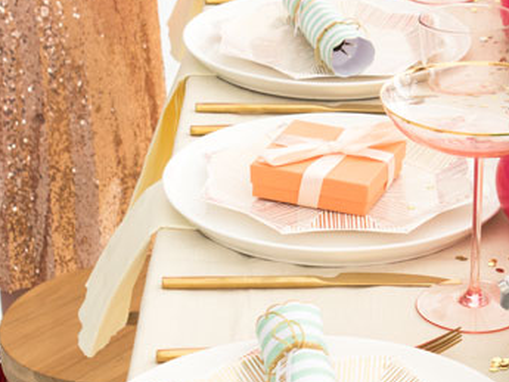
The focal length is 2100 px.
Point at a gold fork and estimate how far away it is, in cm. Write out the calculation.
Position in the image: (433, 347)
Edges: (155, 356), (462, 338)
Size in pixels = sqrt((462 - 155)^2 + (356 - 338)^2) = 308 px
Physical size: about 20.9 cm
Depth = focal length * physical size / size in pixels = 2100 * 20.9 / 308 = 142.5 cm
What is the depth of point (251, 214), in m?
1.581
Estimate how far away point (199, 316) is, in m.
1.471
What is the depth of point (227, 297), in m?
1.501
